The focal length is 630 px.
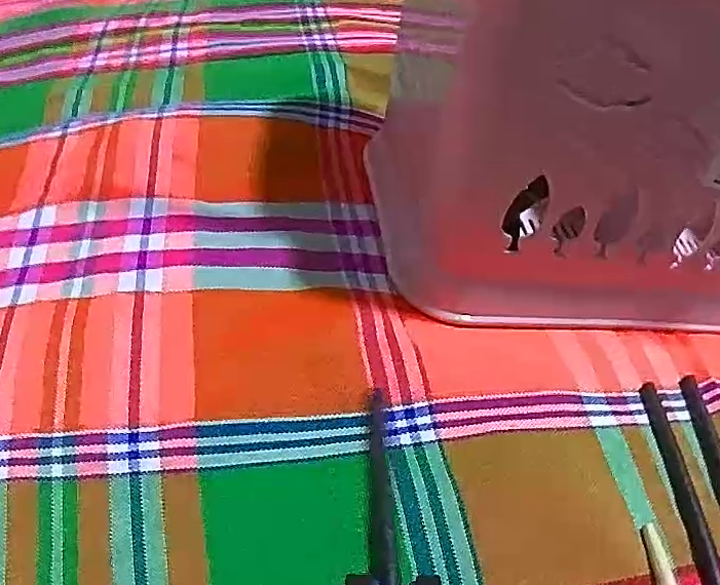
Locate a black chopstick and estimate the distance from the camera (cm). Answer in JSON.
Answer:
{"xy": [379, 494], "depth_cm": 13.4}

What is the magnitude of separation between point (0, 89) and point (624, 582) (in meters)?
0.292

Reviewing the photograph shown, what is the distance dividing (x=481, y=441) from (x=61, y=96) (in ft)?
0.690

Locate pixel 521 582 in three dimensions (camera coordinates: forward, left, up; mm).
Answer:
(122, -35, -62)

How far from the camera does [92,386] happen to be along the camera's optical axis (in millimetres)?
142

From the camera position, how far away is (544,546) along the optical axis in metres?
0.129

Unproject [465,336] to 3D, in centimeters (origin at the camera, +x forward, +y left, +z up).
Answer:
(17.1, -2.9, -1.2)

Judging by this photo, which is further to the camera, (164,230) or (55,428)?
(164,230)

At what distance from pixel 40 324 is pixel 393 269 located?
0.101 m

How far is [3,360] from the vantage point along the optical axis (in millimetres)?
143

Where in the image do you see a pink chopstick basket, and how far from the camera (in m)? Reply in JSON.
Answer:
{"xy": [620, 145], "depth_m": 0.143}

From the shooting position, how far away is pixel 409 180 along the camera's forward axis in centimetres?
18.1

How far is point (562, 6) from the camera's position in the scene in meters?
0.116

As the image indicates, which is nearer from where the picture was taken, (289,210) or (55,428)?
(55,428)

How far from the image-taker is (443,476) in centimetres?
13.9

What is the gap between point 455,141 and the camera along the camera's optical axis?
0.148 m

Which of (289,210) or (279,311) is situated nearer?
(279,311)

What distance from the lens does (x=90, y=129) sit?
8.45 inches

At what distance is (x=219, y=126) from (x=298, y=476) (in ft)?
0.457
